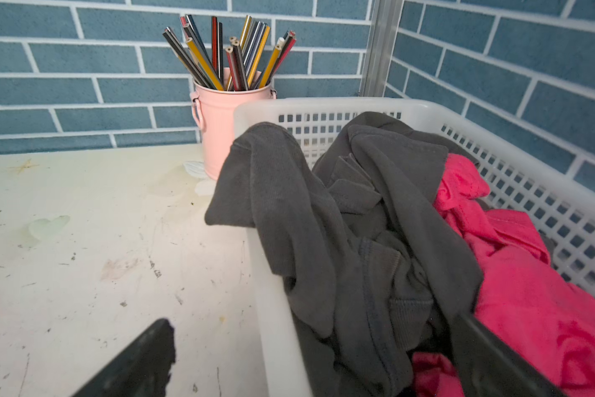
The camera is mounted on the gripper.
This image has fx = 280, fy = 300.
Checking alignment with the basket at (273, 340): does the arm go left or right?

left

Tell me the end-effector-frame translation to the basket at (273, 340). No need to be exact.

left: 0.01 metres, then down: 0.03 metres, then forward: 0.01 metres

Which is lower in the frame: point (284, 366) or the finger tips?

point (284, 366)

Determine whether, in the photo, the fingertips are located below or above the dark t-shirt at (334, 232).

below

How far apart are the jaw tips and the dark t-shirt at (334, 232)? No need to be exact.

0.07 metres

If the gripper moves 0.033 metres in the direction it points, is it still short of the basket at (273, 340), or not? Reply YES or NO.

NO

